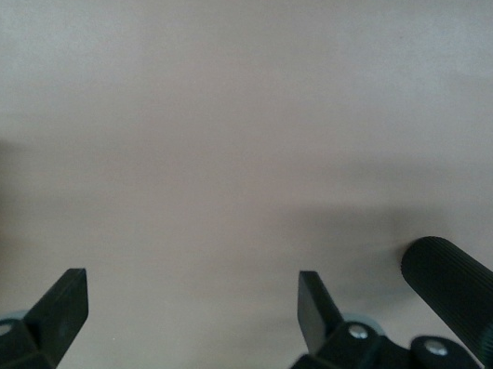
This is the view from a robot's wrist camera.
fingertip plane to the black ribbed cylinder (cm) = 24.9
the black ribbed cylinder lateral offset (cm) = right 31.8
